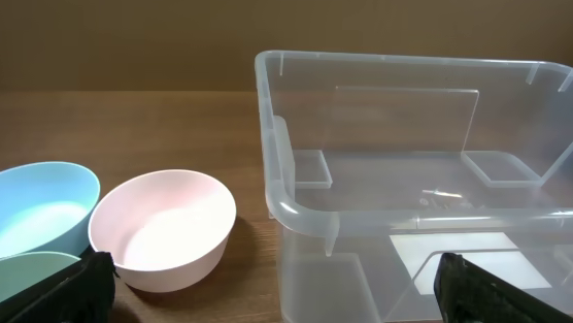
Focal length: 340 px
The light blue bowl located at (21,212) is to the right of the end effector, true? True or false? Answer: False
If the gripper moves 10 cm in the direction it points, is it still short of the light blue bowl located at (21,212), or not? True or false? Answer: True
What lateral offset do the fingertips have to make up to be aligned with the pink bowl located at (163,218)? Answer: Left: 11.2 cm
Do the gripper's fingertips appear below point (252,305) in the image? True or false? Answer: False
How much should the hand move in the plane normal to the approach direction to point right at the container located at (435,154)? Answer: Right: 22.0 cm and down: 13.6 cm
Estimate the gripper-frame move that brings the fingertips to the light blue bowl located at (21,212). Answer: Left: 25.3 cm, down: 12.7 cm and forward: 19.6 cm
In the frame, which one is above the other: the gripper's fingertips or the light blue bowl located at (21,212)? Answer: The light blue bowl located at (21,212)
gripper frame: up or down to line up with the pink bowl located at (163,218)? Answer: Down
